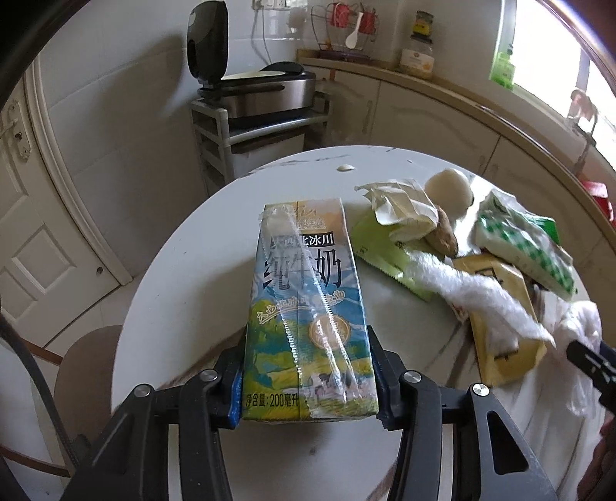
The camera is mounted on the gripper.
The actual distance between pixel (458,106) and pixel (300,455) is close to 31.1 inches.
Along the camera's viewing axis, pixel (300,455) is 4.5 inches out.
Measured from the camera, pixel (278,274) sits behind pixel (422,406) by 1.9 inches.
The photo places pixel (469,380) at a depth of 5.7 inches.
Straight-line distance, pixel (126,382) to pixel (422,406): 6.8 inches.
Comparing how far pixel (131,328) and pixel (126,382) are from the camera, the nearer is pixel (126,382).
Along the camera's viewing axis, pixel (458,106) is 18.8 inches out.
